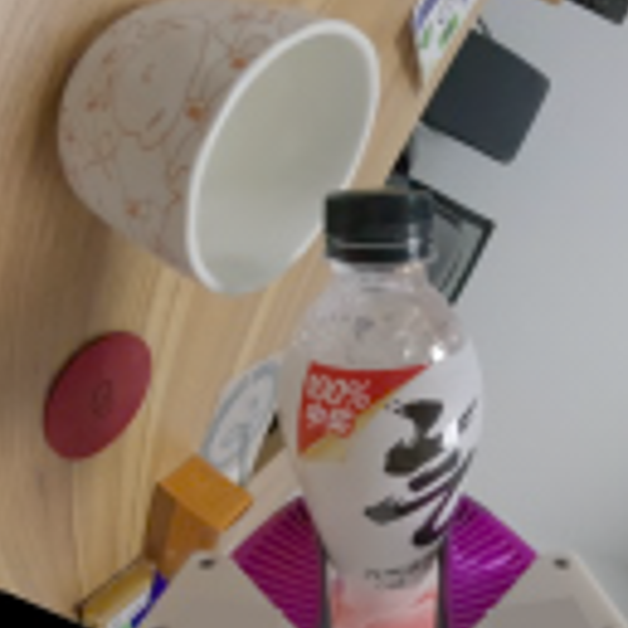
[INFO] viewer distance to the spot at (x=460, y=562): 9 cm
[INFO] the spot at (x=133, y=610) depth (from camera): 33 cm
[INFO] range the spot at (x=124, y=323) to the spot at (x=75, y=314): 4 cm
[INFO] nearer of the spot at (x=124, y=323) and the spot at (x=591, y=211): The spot at (x=124, y=323)
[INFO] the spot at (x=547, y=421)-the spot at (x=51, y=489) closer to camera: The spot at (x=51, y=489)
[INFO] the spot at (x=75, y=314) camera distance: 18 cm
